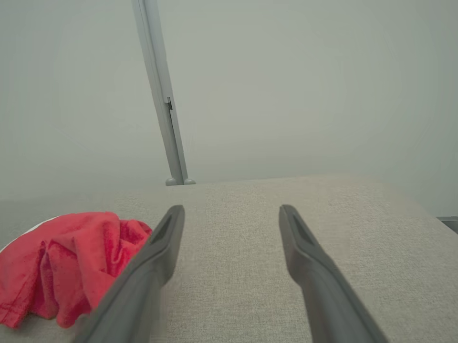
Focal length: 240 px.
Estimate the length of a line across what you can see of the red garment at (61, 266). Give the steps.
True span ~ 14.3 cm
Edge pixels: (2, 323), (115, 215)
Span in the image = sqrt((115 - 2)**2 + (323 - 215)**2) = 156 px
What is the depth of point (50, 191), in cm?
86.1
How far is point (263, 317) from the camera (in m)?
0.225
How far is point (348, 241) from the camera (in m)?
0.308
